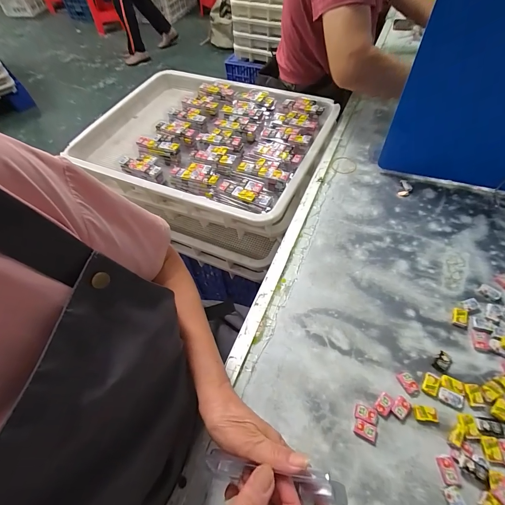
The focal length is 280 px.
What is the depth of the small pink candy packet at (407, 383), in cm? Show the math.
Endpoints: (400, 372), (416, 394)
True size ≈ 3.7 cm
Apparent size = sqrt((416 - 400)^2 + (394 - 372)^2) = 27 px
Distance = focal length * true size / apparent size = 280 * 3.7 / 27 = 38.4 cm
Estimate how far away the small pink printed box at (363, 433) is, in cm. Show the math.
Endpoints: (353, 425), (376, 437)
True size ≈ 3.4 cm
Apparent size = sqrt((376 - 353)^2 + (437 - 425)^2) = 26 px
Distance = focal length * true size / apparent size = 280 * 3.4 / 26 = 36.6 cm
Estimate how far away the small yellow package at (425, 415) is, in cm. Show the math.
Endpoints: (413, 413), (437, 414)
True size ≈ 3.2 cm
Apparent size = sqrt((437 - 413)^2 + (414 - 413)^2) = 24 px
Distance = focal length * true size / apparent size = 280 * 3.2 / 24 = 37.3 cm
